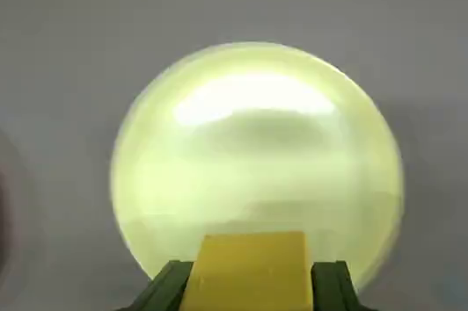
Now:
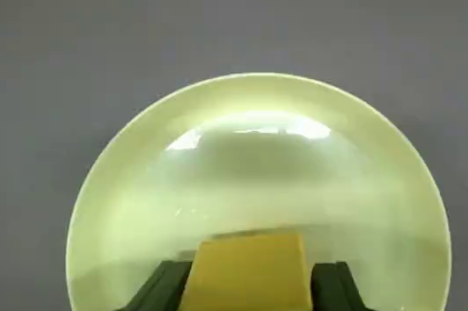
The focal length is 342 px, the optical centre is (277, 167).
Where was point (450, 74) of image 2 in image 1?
[407, 43]
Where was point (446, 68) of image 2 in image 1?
[404, 38]
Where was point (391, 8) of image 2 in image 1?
out of view
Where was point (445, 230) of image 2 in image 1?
[397, 167]
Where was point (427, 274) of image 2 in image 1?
[384, 202]
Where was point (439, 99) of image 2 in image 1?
[398, 64]
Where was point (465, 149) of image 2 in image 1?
[420, 105]
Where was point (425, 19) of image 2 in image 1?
out of view
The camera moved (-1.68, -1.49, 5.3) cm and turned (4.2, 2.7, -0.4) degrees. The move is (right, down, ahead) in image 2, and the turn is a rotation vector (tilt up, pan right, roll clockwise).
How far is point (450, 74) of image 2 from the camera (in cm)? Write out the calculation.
In image 1: (407, 43)
Lens distortion: small
Without the rotation = (407, 43) rotated by (-4.2, -2.7, 0.4) degrees = (387, 73)
Disparity in x = 387 - 450 = -63 px
Pixels from centre = 387 - 277 = 110 px
Depth = (focal length * move right - pixels from centre * move ahead) / disparity = (342 * (-1.68) - 110 * 5.3) / (-63) = (-574.56 - 583) / (-63) = -1157.56 / (-63) = 18.4 cm
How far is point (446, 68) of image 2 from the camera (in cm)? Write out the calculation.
In image 1: (404, 38)
Lens distortion: small
Without the rotation = (404, 38) rotated by (-4.2, -2.7, 0.4) degrees = (384, 69)
Disparity in x = 384 - 446 = -62 px
Pixels from centre = 384 - 277 = 107 px
Depth = (focal length * move right - pixels from centre * move ahead) / disparity = (342 * (-1.68) - 107 * 5.3) / (-62) = (-574.56 - 567.1) / (-62) = -1141.66 / (-62) = 18.4 cm
